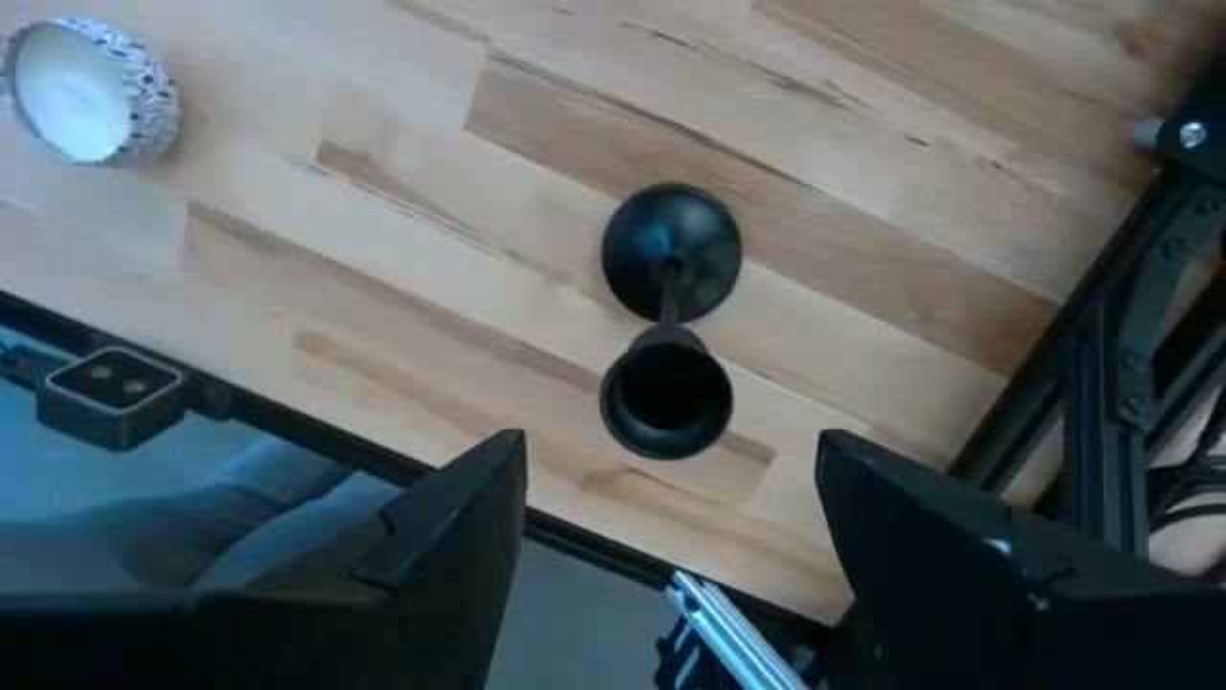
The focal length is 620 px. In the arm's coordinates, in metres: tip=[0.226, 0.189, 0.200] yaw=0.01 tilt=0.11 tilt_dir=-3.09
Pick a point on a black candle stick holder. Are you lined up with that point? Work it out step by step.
Black candle stick holder: pixel (671, 252)
Spot straight below the gripper: (689, 352)
Gap right in the picture ≈ -0.010 m
Gap up in the picture ≈ -0.007 m, ignoring height (the point only appears above the landing spot because of the viewpoint)
Picture right, in the arm's axes = (cos(yaw), sin(yaw)) = (cos(0.01), sin(0.01)) = (1.000, 0.010)
Picture up, in the arm's axes = (-sin(yaw), cos(yaw)) = (-0.010, 1.000)
Move = gap right × picture right + gap up × picture up = -0.010 × (1.000, 0.010) + (-0.007) × (-0.010, 1.000) = (-0.010, -0.007) m
New position = tip + move = (0.226, 0.189) + (-0.010, -0.007) = (0.216, 0.182) m
Length of the move = √((-0.010)² + (-0.007)²) = 0.012 m
Lined up (within 0.02 m)? 0.012 < 0.02, so yes
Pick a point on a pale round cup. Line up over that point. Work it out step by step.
Pale round cup: pixel (87, 79)
Spot straight below the gripper: (689, 352)
Gap right in the picture ≈ -0.270 m
Gap up in the picture ≈ 0.068 m
Picture right, in the arm's axes = (cos(yaw), sin(yaw)) = (cos(0.01), sin(0.01)) = (1.000, 0.010)
Picture up, in the arm's axes = (-sin(yaw), cos(yaw)) = (-0.010, 1.000)
Move = gap right × picture right + gap up × picture up = -0.270 × (1.000, 0.010) + 0.068 × (-0.010, 1.000) = (-0.271, 0.065) m
New position = tip + move = (0.226, 0.189) + (-0.271, 0.065) = (-0.045, 0.254) m
Length of the move = √((-0.271)² + 0.065²) = 0.279 m
Lined up already (within 0.02 m)? 0.279 ≥ 0.02, so no
